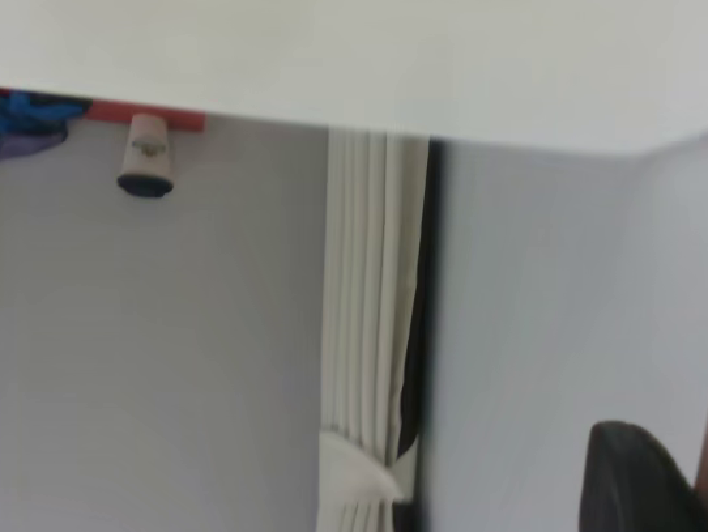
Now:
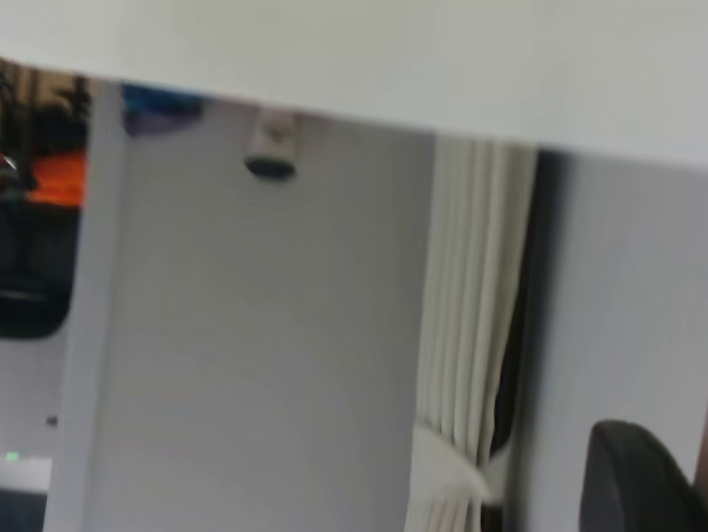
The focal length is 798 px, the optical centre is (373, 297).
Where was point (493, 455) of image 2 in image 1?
[400, 455]
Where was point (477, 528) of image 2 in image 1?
[389, 528]
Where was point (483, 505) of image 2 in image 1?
[395, 505]
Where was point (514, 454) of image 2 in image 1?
[417, 453]
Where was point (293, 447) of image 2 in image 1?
[195, 471]
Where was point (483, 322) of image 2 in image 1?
[380, 322]
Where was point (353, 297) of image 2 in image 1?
[245, 311]
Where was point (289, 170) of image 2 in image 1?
[167, 187]
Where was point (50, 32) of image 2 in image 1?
out of view
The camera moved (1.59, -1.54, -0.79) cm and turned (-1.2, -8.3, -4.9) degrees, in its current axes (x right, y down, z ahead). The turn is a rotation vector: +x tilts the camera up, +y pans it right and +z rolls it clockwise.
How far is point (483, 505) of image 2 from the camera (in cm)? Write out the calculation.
Same point in image 1: (395, 505)
Lens distortion: small
Without the rotation = (395, 505) rotated by (1.2, 8.3, 4.9) degrees = (494, 496)
Disparity in x = 494 − 483 = 11 px
Pixels from centre = 494 − 373 = 121 px
Depth = (focal length × move right − pixels from centre × move ahead) ÷ disparity = (798 × 1.59 − 121 × (-0.79)) ÷ 11 = (1268.82 − (-95.59)) ÷ 11 = 1364.41 ÷ 11 = 124.0 cm
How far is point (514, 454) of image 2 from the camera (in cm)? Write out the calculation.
Same point in image 1: (417, 453)
Lens distortion: small
Without the rotation = (417, 453) rotated by (1.2, 8.3, 4.9) degrees = (521, 446)
Disparity in y = 446 − 454 = -8 px, too small to triangulate
Estimated depth ≈ 127.5 cm
